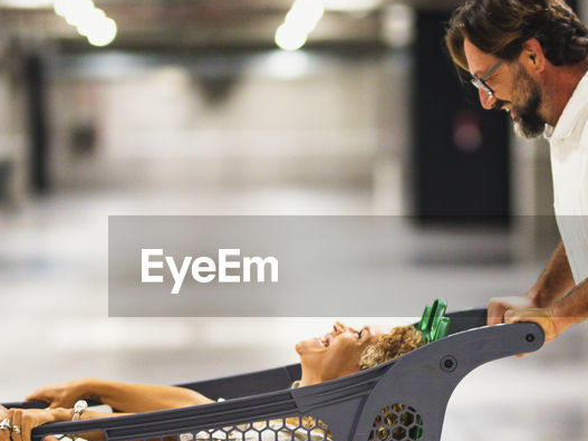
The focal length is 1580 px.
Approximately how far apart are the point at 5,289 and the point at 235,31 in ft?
87.8

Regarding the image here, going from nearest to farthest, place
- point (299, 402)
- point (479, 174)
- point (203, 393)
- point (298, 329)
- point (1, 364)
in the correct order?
1. point (299, 402)
2. point (203, 393)
3. point (1, 364)
4. point (298, 329)
5. point (479, 174)

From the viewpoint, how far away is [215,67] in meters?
54.5

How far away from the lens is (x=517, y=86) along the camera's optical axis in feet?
9.97

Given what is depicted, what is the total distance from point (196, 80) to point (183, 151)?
8.17 ft

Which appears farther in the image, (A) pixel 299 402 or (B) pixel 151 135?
(B) pixel 151 135

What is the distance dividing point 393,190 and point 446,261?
77.2 feet

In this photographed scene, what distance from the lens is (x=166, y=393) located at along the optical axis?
334 cm

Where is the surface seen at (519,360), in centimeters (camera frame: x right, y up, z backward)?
(164, -102, -1150)

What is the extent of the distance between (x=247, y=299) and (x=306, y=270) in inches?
131

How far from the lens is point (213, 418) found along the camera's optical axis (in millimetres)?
2738

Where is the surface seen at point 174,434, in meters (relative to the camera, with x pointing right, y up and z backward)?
(-0.21, -0.38, -2.78)

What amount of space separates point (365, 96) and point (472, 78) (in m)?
51.9

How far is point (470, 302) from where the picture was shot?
49.5 ft

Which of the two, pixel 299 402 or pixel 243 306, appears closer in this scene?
pixel 299 402

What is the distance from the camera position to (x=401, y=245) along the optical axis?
24.5 metres

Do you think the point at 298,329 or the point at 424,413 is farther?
the point at 298,329

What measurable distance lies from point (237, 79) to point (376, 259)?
34.6 meters

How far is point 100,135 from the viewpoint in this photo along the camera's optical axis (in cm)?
5605

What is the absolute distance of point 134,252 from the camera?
23.1 metres

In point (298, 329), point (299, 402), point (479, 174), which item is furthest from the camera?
point (479, 174)

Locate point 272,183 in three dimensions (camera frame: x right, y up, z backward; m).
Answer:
(-0.72, 1.25, -53.99)

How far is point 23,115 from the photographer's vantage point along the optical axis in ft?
156
